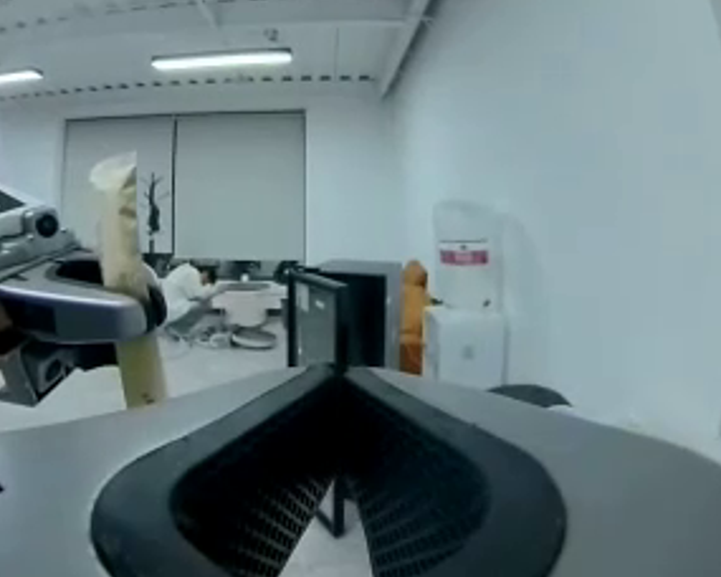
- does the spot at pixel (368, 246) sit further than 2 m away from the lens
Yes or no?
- yes
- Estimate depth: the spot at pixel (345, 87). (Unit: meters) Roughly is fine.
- 3.8 m
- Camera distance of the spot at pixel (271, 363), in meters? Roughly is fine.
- 3.2 m
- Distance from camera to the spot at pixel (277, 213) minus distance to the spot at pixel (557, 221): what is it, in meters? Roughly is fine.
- 3.0 m
